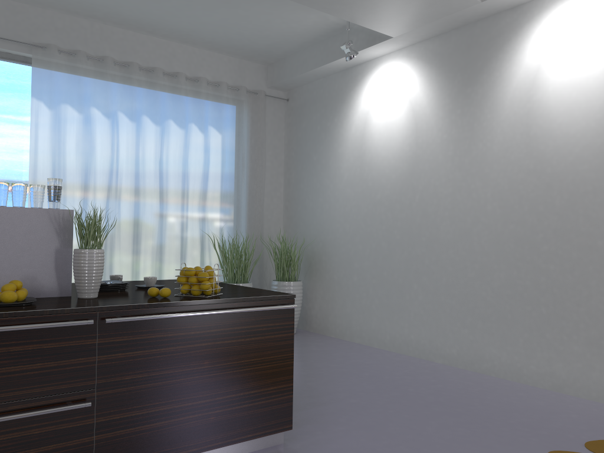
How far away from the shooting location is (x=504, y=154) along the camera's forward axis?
4.55 m

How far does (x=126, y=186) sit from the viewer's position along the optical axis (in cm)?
581

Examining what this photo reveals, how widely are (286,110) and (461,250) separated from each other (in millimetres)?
3421

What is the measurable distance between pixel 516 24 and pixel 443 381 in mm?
3105

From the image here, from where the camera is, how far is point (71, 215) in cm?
270

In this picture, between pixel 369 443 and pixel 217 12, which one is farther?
pixel 217 12

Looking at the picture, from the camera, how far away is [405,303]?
5393 mm

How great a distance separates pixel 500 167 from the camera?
4.57 meters

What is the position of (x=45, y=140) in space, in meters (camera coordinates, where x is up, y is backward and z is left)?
(0.88, -5.32, 2.61)

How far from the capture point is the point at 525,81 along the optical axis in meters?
4.41

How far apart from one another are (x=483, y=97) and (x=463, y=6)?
80 centimetres

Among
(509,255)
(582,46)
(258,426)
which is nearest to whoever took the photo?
(258,426)

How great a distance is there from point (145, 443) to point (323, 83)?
5.09 metres

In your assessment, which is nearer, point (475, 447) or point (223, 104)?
point (475, 447)

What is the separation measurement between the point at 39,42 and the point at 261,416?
4598 millimetres

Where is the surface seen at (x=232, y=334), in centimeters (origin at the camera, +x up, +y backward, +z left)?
(-56, -273, 36)

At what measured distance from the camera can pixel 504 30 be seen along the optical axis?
459cm

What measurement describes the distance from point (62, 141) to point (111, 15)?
4.72 ft

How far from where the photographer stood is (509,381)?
14.4 ft

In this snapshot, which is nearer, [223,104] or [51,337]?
[51,337]

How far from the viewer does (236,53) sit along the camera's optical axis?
21.7 feet

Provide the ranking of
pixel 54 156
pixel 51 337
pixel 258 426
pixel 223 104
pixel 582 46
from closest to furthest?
1. pixel 51 337
2. pixel 258 426
3. pixel 582 46
4. pixel 54 156
5. pixel 223 104

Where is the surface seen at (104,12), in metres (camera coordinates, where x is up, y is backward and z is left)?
(2.23, -5.45, 2.06)
